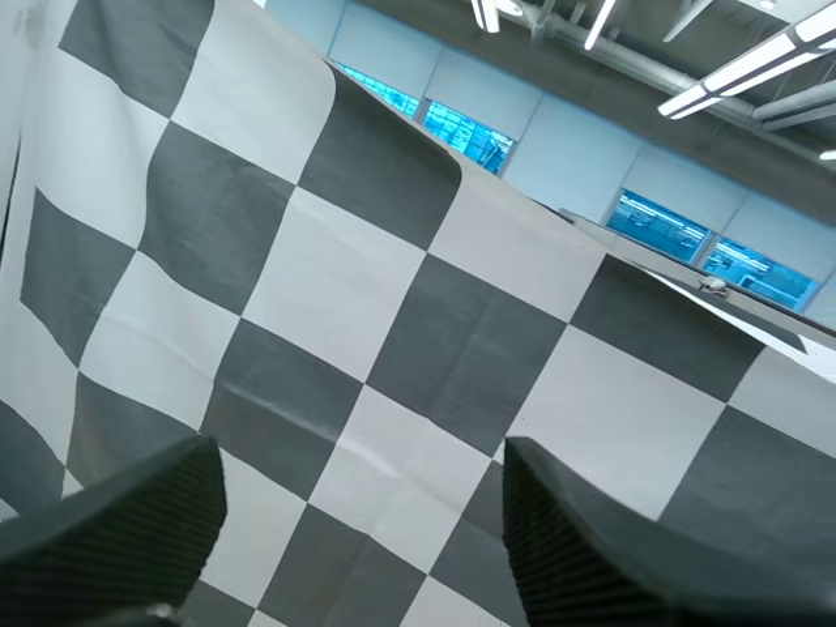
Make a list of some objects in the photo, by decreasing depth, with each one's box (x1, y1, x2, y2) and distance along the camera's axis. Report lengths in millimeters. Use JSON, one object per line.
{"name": "white window blind", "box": [504, 97, 643, 222], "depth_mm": 5111}
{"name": "white window blind", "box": [330, 4, 443, 98], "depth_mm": 5036}
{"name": "ceiling pipe", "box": [503, 0, 824, 166], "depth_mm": 4580}
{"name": "ceiling pipe", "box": [530, 0, 556, 46], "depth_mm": 4460}
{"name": "fluorescent ceiling light", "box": [658, 85, 707, 116], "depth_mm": 4224}
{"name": "ceiling pipe", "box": [763, 104, 836, 131], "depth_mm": 4024}
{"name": "ceiling pipe", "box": [752, 81, 836, 120], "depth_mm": 3744}
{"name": "fluorescent ceiling light", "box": [704, 34, 794, 91], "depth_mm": 3257}
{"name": "black white checkered sheet", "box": [0, 0, 836, 627], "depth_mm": 551}

